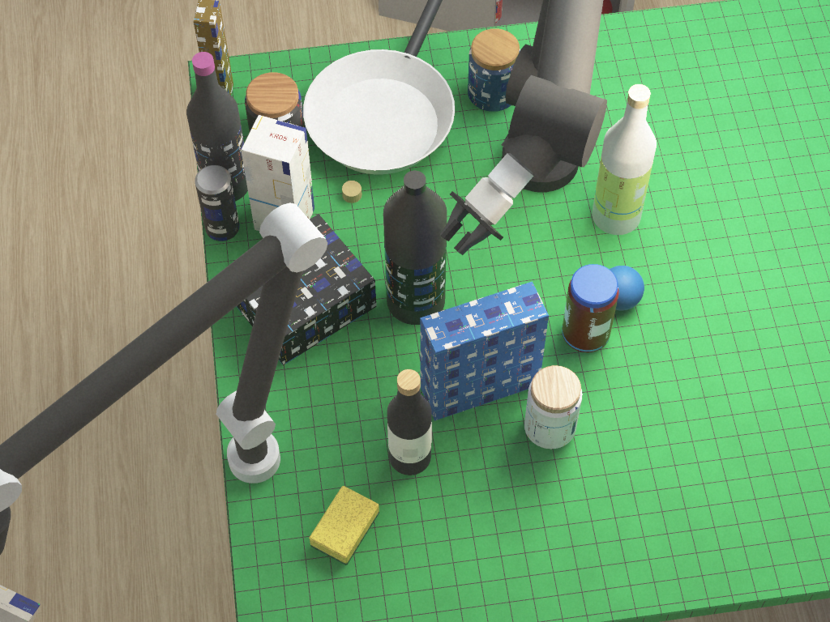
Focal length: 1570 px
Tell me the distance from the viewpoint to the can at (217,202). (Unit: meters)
The photo places the can at (217,202) at a depth of 2.32 m.
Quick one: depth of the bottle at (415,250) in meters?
The depth of the bottle at (415,250) is 2.16 m.
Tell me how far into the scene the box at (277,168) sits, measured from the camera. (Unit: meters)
The depth of the box at (277,168) is 2.25 m.
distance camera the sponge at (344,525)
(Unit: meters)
The distance between the lens and the sponge at (344,525) is 2.14 m.
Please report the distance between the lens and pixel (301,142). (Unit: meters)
The depth of pixel (301,142) is 2.26 m.
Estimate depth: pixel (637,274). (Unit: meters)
Looking through the camera, pixel (637,274) is about 2.31 m away.
